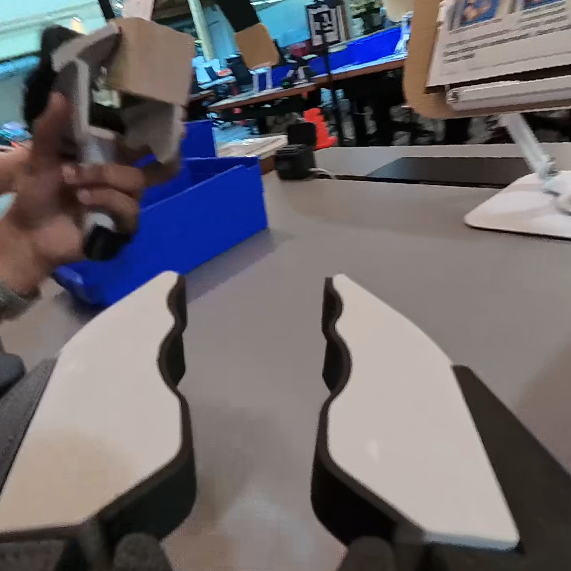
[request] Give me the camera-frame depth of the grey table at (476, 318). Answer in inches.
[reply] 14 in
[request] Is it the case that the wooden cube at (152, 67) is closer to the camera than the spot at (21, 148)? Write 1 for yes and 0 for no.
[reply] 1
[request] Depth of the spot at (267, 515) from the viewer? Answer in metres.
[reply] 0.25 m
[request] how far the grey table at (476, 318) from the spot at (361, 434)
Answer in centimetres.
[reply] 32 cm
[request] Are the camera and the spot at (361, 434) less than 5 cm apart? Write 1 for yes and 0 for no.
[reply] 0
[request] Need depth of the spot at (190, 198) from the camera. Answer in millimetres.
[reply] 569 mm
